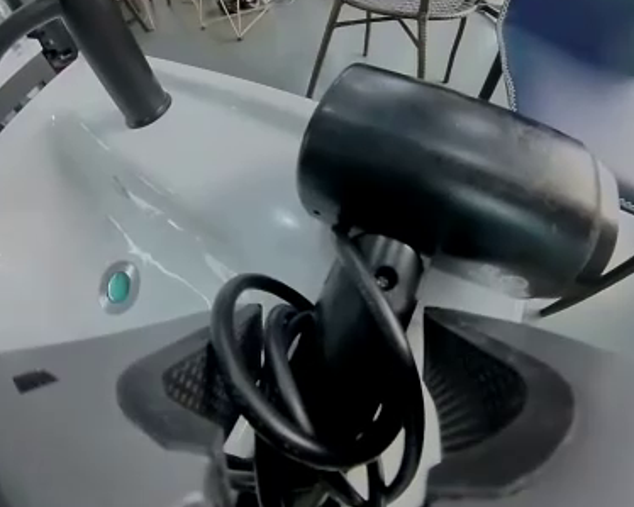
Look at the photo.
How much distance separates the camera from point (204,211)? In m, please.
~0.158 metres
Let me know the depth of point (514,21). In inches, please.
~10.3 inches
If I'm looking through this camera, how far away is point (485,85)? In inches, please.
~15.4 inches
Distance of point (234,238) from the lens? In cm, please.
~15.6 centimetres
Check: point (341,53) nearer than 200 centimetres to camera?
yes
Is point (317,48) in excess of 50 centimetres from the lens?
yes
